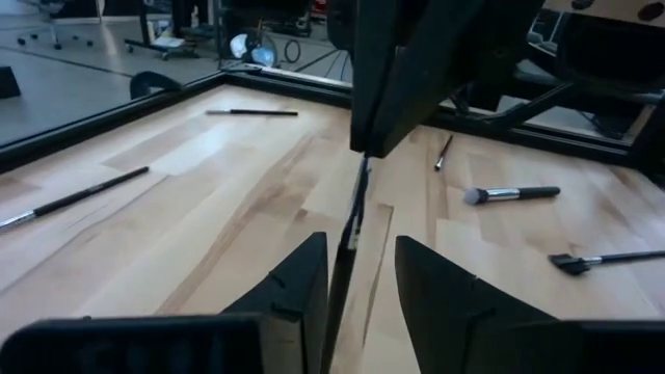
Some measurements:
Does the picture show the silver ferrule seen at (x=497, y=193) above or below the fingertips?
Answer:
above
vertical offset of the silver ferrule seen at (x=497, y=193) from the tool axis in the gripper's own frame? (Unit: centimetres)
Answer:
down 7.9 centimetres
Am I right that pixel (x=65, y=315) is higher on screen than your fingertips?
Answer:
nope
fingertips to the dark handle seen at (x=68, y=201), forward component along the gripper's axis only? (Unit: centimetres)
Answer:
approx. 16.9 centimetres
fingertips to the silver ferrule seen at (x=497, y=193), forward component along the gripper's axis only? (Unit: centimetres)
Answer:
approx. 26.2 centimetres
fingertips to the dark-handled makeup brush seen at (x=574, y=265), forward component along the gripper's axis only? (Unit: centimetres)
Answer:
approx. 16.0 centimetres
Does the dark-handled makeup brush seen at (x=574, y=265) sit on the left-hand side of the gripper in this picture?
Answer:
nope
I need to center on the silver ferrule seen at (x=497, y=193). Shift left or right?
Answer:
right
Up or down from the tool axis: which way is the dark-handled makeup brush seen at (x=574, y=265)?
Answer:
down
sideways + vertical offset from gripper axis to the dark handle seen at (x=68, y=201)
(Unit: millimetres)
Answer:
left 241 millimetres, then down 51 millimetres
